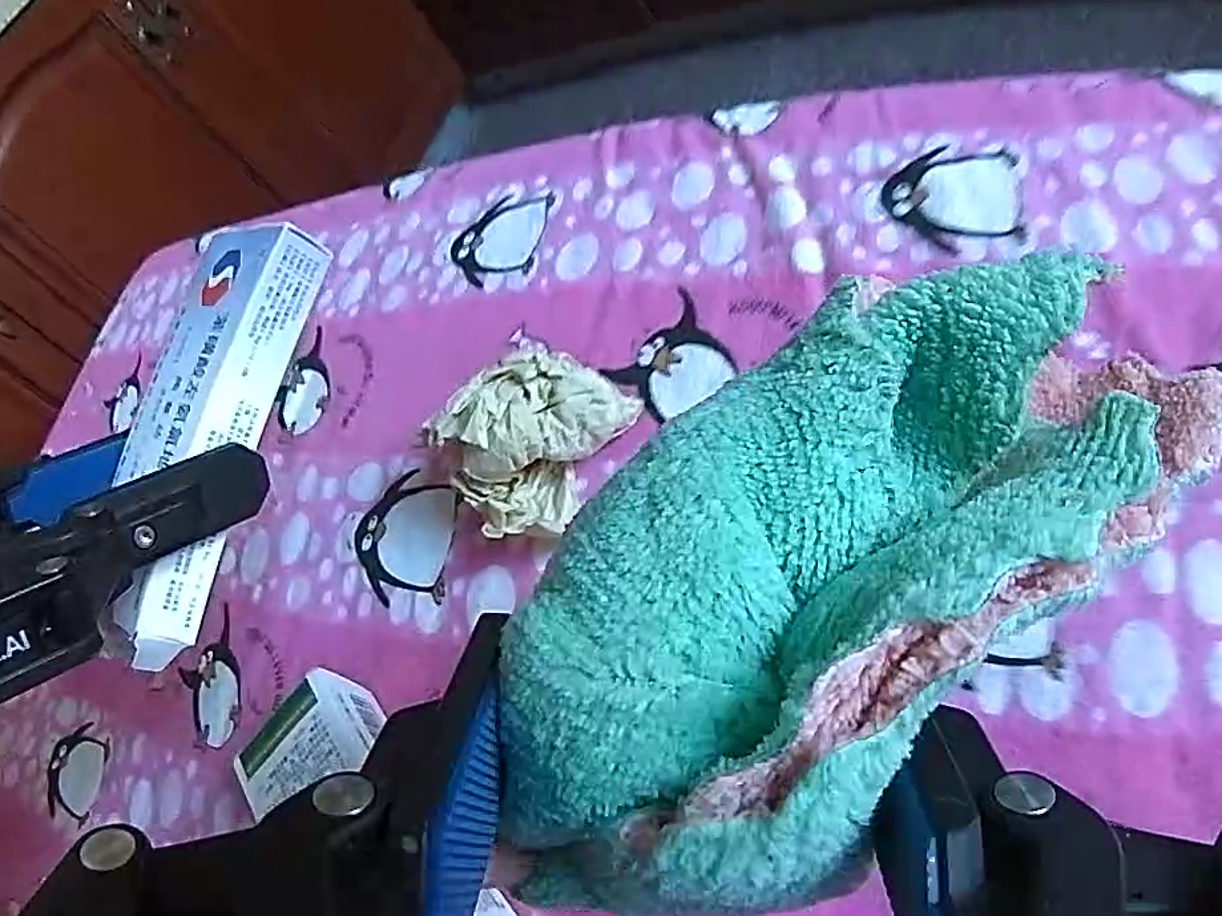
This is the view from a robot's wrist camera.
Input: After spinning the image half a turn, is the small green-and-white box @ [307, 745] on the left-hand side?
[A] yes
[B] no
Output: B
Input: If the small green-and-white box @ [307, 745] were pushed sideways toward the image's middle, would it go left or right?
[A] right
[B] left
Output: A
